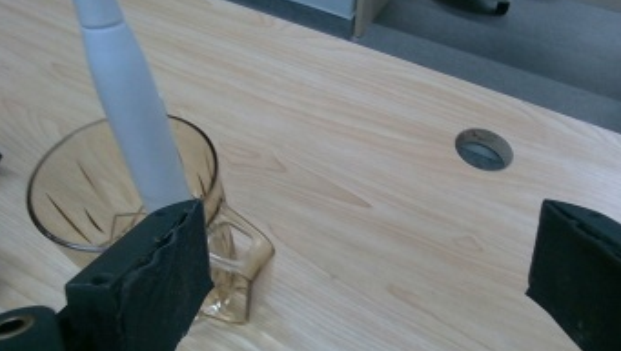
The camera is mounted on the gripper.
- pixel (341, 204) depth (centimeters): 29
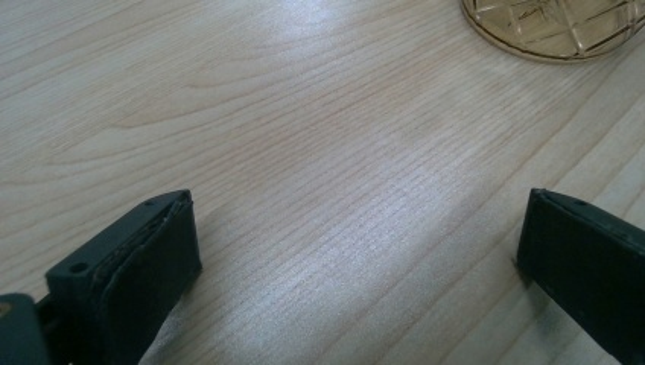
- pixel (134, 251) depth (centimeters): 6
